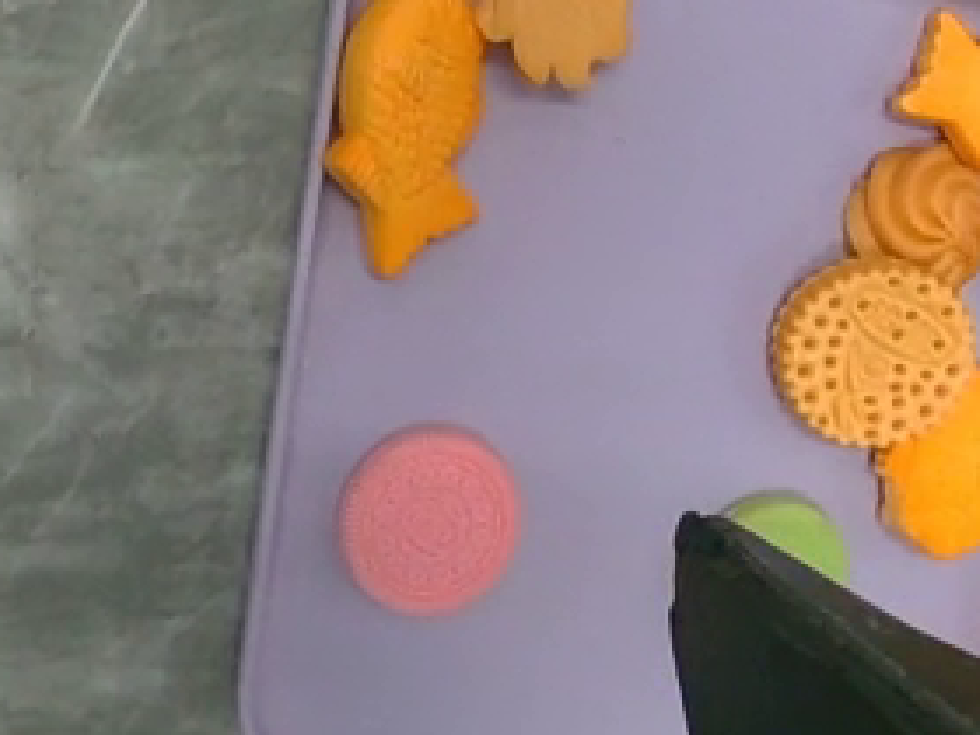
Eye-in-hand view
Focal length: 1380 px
Using the lavender rectangular plastic tray at column 593, row 327 as the anchor, say whether the pink cookie is right or left of it in the image.
Answer: left
On screen, relative to the pink cookie, is the lavender rectangular plastic tray at column 593, row 327 up or down?
Answer: up
Is the pink cookie narrow enough to fit between gripper fingers opened all the way to 0.02 meters? Write 1 for yes and 0 for no.
Answer: 0
